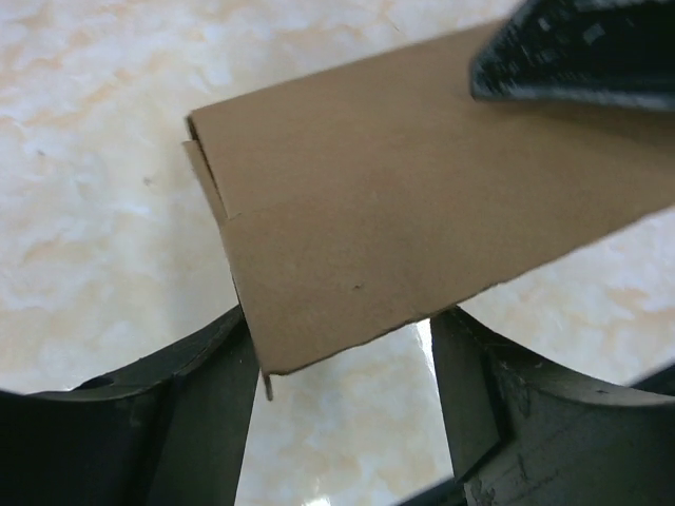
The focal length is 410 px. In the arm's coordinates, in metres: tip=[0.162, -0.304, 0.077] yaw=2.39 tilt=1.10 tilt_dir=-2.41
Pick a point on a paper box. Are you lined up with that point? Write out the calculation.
Paper box: at (375, 195)
Spot straight below the gripper: (345, 306)
Gap right in the picture ≈ 0.002 m
Gap up in the picture ≈ 0.028 m
Picture right, in the arm's axes = (cos(yaw), sin(yaw)) = (cos(2.39), sin(2.39)) = (-0.731, 0.683)
Picture up, in the arm's axes = (-sin(yaw), cos(yaw)) = (-0.683, -0.731)
Move = gap right × picture right + gap up × picture up = 0.002 × (-0.731, 0.683) + 0.028 × (-0.683, -0.731) = (-0.021, -0.019) m
New position = tip + move = (0.162, -0.304) + (-0.021, -0.019) = (0.141, -0.323) m
Length of the move = √((-0.021)² + (-0.019)²) = 0.028 m
Lined up (within 0.02 m)? 0.028 ≥ 0.02, so no
